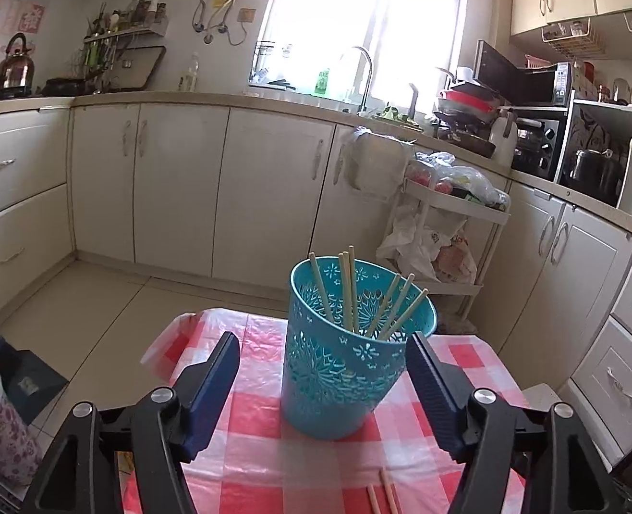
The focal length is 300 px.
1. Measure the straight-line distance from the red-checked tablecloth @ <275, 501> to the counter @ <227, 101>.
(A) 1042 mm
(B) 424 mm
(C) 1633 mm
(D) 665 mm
A
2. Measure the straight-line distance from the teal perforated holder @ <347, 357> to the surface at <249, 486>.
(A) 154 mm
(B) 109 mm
A
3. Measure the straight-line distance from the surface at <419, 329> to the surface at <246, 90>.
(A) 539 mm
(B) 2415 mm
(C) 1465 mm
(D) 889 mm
C
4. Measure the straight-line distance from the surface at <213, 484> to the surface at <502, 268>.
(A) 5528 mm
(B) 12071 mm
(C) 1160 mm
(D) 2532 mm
C
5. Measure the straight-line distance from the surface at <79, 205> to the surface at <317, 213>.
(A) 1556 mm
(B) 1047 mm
B
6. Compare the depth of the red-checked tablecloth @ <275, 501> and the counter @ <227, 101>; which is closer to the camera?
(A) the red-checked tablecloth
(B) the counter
A
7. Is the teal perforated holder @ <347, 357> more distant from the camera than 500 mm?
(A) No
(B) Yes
A
